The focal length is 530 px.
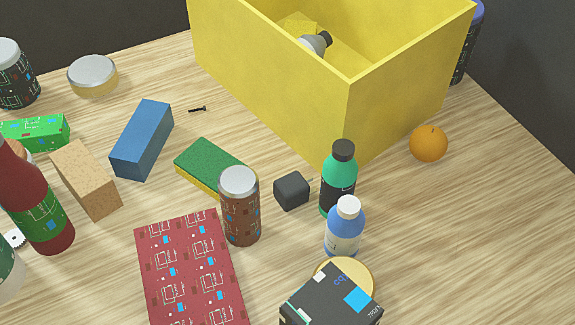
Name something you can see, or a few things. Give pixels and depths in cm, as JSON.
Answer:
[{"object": "block", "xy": [142, 140], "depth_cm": 81.2}, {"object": "bottle", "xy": [344, 227], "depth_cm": 68.2}, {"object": "plug", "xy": [292, 190], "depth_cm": 76.7}, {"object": "can", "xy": [240, 205], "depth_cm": 66.6}]

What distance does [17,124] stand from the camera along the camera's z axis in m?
0.84

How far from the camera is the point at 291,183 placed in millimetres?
774

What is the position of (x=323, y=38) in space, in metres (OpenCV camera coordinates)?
(0.065, -0.223, 0.943)

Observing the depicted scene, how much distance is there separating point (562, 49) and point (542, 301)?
0.41 meters

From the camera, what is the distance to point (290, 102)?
0.79 m

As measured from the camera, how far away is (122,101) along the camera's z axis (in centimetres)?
93.3

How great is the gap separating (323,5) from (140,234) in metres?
0.57

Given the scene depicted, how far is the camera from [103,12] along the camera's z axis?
49.28 inches

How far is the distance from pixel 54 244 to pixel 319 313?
42.4cm

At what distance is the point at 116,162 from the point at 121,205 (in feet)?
0.21

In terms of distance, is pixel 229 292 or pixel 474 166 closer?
pixel 229 292

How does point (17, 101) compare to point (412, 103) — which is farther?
point (17, 101)

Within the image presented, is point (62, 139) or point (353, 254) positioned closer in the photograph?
point (353, 254)

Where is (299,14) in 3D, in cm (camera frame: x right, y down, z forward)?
(2.5, -30.7, 109.0)

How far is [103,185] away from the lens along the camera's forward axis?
73.9 centimetres

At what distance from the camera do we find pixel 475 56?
1043 mm

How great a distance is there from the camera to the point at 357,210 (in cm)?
67.0
